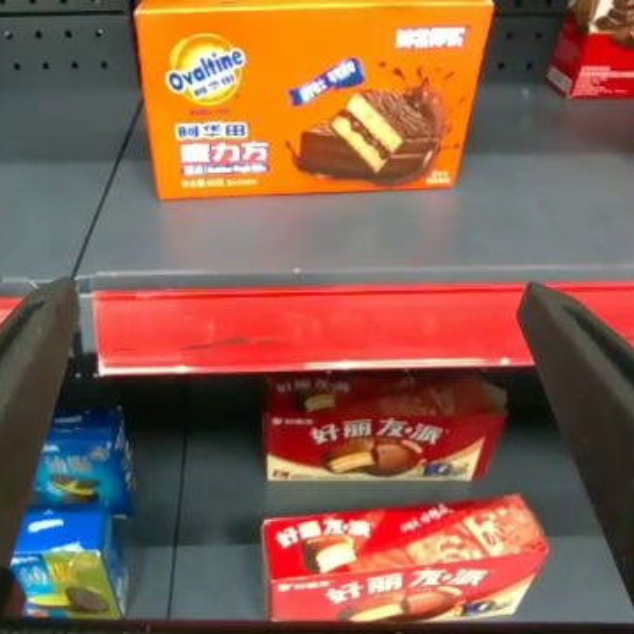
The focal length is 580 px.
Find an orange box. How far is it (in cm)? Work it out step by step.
Location: (309, 95)
Endpoints: (145, 99), (472, 99)
Size in pixels = 472 − 145 = 327 px
Actual size ≈ 18.7 cm
Depth = focal length × actual size / size in pixels = 580 × 18.7 / 327 = 33.2 cm
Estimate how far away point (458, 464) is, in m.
0.691
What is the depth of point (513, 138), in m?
0.431
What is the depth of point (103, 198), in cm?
34.7
